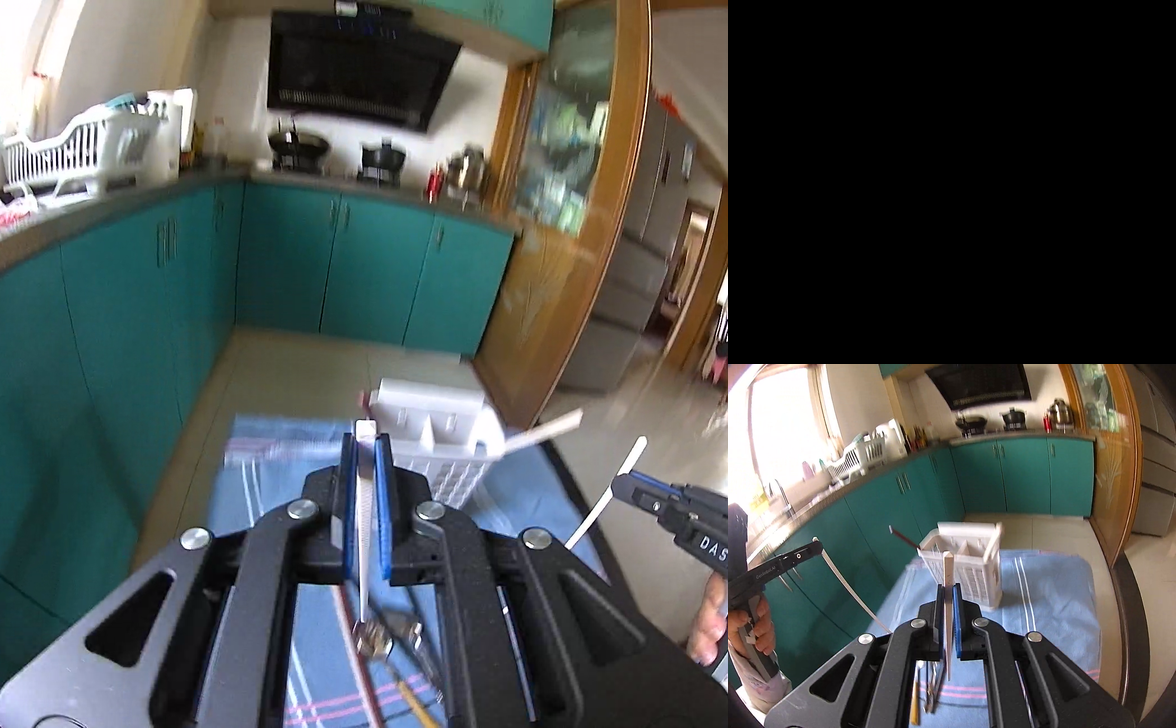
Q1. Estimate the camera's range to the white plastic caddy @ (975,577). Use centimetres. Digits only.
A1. 30.3

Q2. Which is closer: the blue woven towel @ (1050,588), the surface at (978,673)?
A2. surface at (978,673)

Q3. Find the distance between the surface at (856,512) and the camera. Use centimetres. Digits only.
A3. 66.4

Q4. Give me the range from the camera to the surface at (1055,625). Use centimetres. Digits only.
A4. 27.4

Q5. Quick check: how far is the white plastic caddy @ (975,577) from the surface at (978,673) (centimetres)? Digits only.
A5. 18.6

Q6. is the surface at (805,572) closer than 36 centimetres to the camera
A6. no

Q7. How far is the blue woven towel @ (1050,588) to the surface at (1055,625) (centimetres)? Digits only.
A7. 9.5

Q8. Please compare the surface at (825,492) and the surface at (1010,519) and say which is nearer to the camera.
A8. surface at (825,492)

